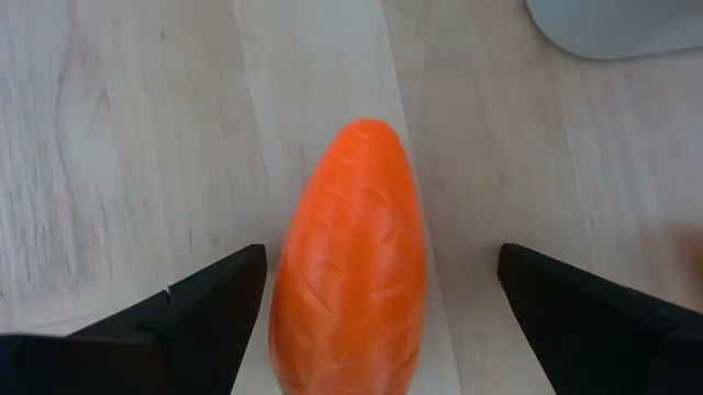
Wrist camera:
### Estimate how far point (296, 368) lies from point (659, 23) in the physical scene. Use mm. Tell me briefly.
That's roughly 136 mm.

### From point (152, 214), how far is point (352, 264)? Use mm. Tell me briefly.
That's roughly 71 mm.

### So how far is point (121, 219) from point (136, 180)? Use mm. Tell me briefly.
Looks like 14 mm.

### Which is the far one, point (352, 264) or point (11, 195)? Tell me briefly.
Looks like point (11, 195).

